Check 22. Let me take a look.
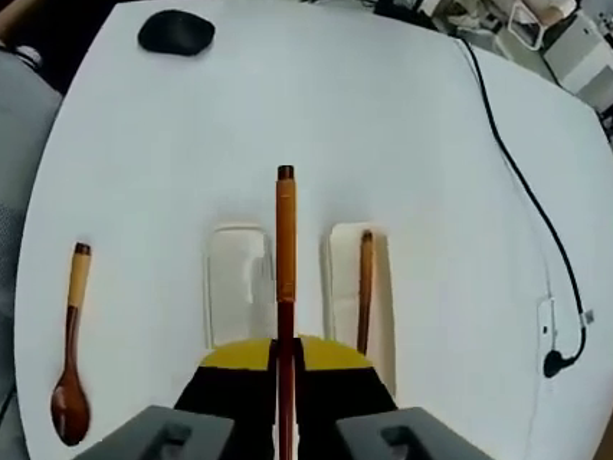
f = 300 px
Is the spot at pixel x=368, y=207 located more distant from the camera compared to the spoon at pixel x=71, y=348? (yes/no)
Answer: yes
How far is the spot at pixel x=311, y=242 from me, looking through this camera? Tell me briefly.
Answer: Looks like 26 centimeters.
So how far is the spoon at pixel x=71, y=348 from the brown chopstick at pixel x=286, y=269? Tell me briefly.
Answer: That's roughly 21 centimeters.
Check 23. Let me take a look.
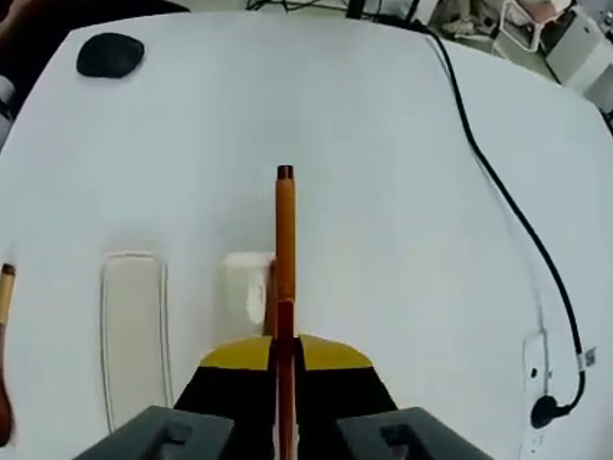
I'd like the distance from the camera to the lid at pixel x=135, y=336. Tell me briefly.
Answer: About 19 centimeters from the camera.
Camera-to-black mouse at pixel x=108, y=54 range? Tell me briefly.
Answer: The black mouse at pixel x=108, y=54 sits about 25 centimeters away.
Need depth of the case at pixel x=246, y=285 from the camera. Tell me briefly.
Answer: That's 22 centimeters.
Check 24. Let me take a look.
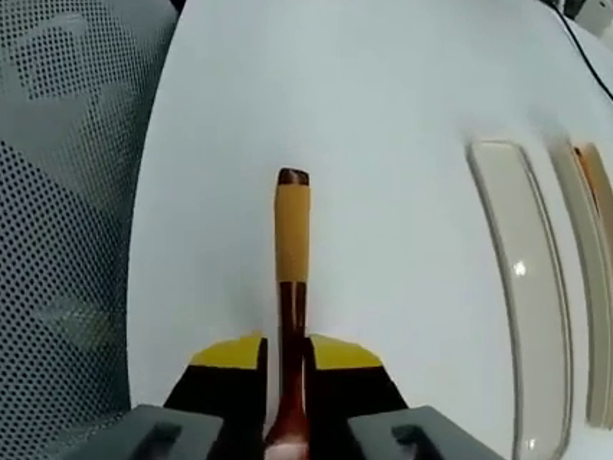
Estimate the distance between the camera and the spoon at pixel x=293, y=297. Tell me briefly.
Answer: 13 centimeters or so.
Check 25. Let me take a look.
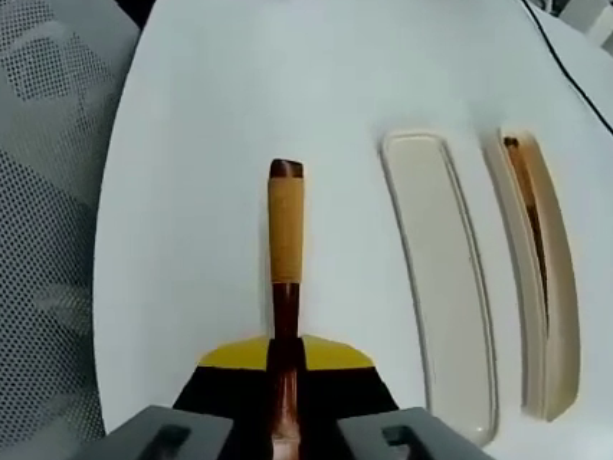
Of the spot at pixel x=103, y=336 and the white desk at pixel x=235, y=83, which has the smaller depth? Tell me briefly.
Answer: The spot at pixel x=103, y=336 sits closer.
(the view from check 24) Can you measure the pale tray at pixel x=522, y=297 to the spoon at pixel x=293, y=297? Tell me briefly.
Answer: roughly 14 centimeters
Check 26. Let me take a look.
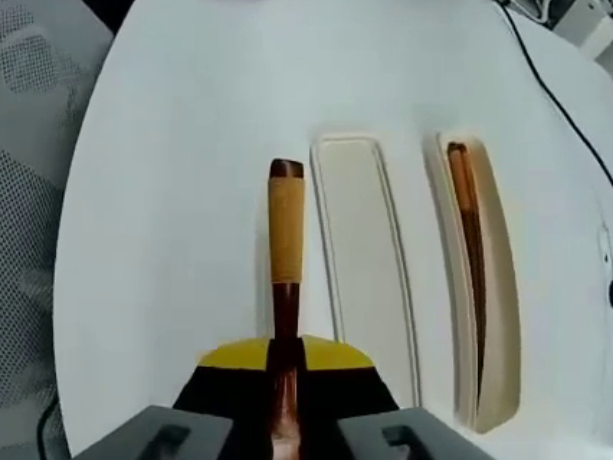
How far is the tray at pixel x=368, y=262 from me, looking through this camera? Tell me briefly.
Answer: I'd estimate 21 centimeters.
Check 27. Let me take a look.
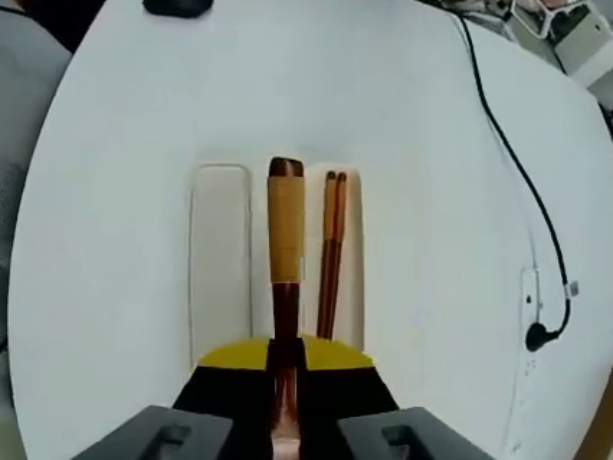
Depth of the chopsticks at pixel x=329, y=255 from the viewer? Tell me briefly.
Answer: 26 centimeters.
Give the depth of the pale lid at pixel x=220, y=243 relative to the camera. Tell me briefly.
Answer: I'd estimate 25 centimeters.
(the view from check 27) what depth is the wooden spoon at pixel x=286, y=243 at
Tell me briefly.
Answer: It's about 13 centimeters away.
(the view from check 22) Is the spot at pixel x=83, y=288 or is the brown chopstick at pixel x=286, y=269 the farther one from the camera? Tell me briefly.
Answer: The spot at pixel x=83, y=288 is the farther one.
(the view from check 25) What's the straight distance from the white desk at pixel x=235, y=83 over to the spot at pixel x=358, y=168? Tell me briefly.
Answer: I get 11 centimeters.
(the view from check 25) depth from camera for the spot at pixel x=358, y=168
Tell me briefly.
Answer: It's about 20 centimeters away.
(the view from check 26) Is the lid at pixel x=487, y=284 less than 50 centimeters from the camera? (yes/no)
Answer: yes
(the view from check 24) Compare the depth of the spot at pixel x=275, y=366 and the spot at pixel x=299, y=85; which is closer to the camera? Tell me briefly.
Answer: The spot at pixel x=275, y=366, I think.
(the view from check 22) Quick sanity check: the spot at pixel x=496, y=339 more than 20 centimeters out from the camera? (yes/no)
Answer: yes
